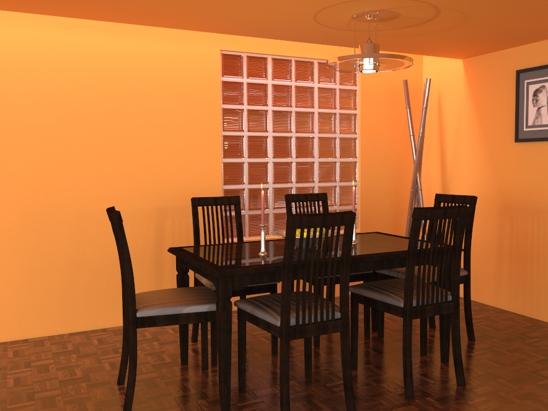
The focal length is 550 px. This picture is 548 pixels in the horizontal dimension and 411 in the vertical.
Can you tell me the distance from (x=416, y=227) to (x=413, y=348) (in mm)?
961

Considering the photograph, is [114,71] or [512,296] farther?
[512,296]

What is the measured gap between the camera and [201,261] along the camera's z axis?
2319 mm

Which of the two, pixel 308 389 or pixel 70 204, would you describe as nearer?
pixel 308 389

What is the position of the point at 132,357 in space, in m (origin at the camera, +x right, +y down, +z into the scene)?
(-0.56, 0.61, 2.22)

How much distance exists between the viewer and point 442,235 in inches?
90.8

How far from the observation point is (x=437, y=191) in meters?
4.16

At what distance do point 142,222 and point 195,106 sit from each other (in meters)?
0.80

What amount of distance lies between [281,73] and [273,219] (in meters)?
1.00

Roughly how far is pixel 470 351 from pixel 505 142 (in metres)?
1.46

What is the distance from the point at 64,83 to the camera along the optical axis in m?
3.16

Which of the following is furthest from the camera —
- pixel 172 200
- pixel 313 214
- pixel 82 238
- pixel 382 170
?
pixel 382 170

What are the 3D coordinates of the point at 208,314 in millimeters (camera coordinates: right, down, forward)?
(-271, 453, 2299)

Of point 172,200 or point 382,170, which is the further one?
point 382,170

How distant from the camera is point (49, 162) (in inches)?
124

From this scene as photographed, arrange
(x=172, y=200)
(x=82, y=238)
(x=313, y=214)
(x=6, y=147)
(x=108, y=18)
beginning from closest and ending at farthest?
(x=313, y=214)
(x=108, y=18)
(x=6, y=147)
(x=82, y=238)
(x=172, y=200)

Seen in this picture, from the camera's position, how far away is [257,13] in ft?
8.76

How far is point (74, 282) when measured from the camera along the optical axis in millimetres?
3255

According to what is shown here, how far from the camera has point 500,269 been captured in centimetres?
364

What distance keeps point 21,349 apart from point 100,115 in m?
1.37

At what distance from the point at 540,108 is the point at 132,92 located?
247cm

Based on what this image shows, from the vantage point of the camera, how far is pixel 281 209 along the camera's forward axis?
381 cm

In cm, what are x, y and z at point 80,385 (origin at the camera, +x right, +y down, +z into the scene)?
(-86, 80, 249)
